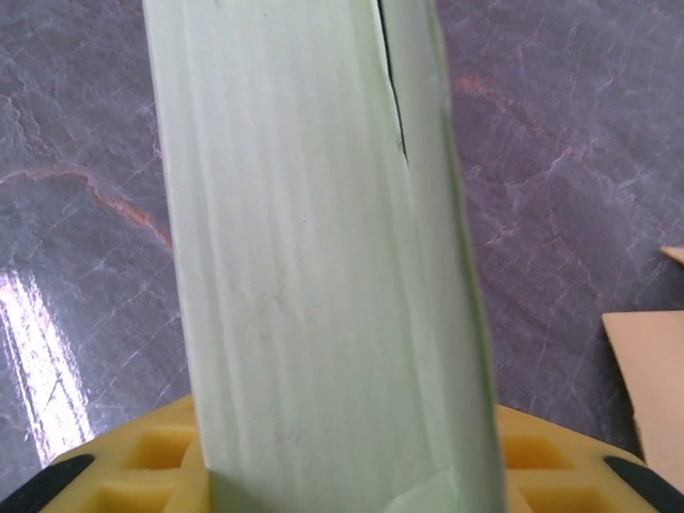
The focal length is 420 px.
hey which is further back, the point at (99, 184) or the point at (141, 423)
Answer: point at (99, 184)
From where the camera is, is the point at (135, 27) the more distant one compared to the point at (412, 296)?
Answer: Yes
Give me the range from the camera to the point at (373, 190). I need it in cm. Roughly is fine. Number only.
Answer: 6
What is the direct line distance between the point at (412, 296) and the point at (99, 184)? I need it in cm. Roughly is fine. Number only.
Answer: 18
